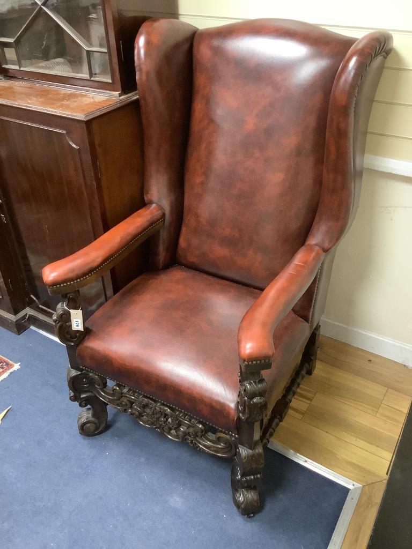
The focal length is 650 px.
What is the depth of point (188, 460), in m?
2.04
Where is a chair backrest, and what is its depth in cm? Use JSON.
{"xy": [250, 140], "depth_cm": 191.1}
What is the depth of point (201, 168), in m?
2.02
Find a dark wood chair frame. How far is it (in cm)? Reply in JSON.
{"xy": [181, 420], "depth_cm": 181.3}
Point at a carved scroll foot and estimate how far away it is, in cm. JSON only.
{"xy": [247, 479], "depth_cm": 177.8}
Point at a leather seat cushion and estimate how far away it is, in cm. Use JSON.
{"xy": [184, 341], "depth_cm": 182.1}
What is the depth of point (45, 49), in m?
2.02
